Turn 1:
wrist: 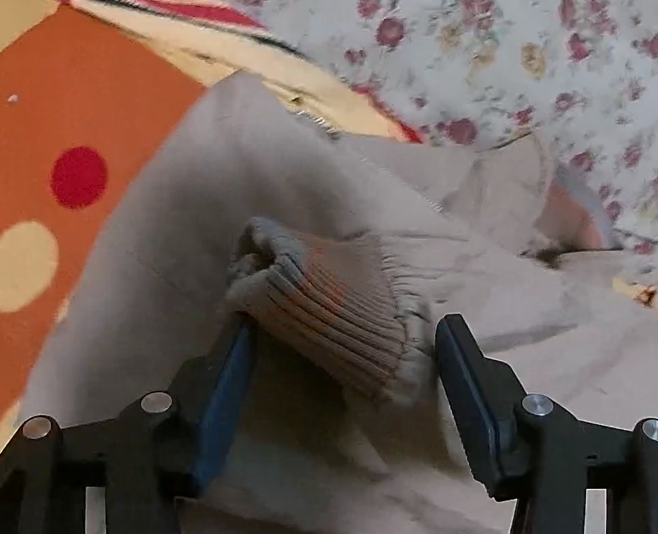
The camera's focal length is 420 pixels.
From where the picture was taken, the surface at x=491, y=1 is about 23.4 cm away.
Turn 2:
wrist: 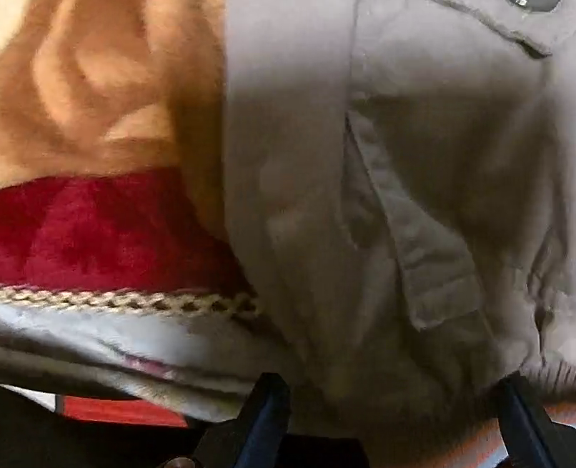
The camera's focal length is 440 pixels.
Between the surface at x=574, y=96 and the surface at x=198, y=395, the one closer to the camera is the surface at x=574, y=96.
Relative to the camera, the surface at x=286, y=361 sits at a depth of 11.0 cm.
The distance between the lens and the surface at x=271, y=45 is 9.0 cm.
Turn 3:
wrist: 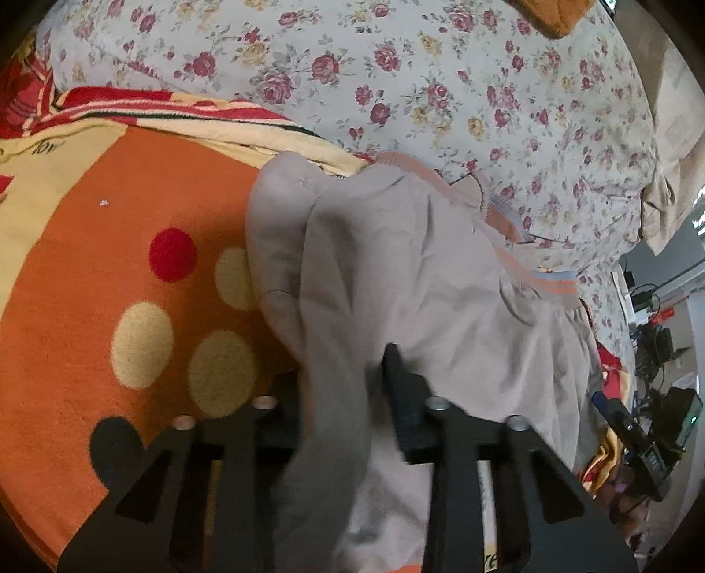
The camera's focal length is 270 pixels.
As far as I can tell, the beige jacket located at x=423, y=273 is 13.6 cm from the camera.
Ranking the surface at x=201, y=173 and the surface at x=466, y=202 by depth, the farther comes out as the surface at x=466, y=202.
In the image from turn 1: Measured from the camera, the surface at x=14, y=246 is 13.4 cm away.
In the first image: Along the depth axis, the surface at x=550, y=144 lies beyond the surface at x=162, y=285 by 14.5 cm.
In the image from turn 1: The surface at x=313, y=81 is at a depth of 26.2 cm.
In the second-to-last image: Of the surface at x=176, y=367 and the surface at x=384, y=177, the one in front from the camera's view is the surface at x=384, y=177.
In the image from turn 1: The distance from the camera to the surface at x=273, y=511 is 12.0 cm.
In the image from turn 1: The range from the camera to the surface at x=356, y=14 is 24.1 cm.
